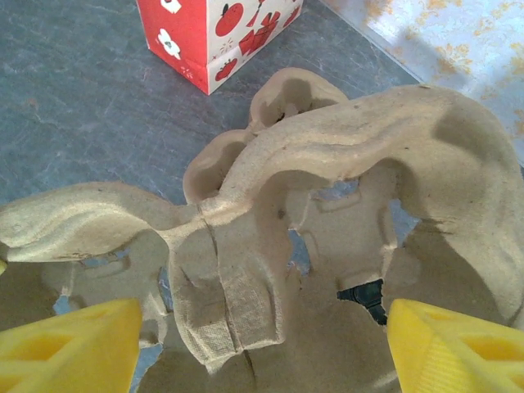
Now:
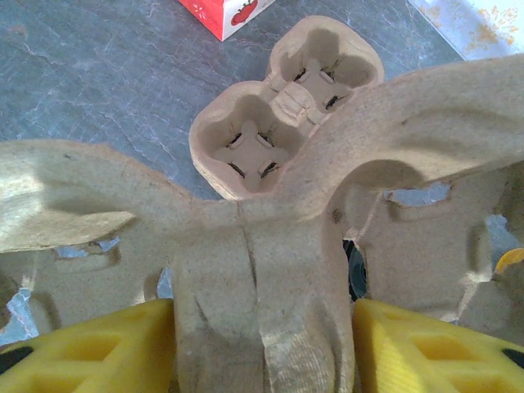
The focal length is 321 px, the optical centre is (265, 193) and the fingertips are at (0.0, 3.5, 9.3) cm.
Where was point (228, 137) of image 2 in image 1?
[219, 181]
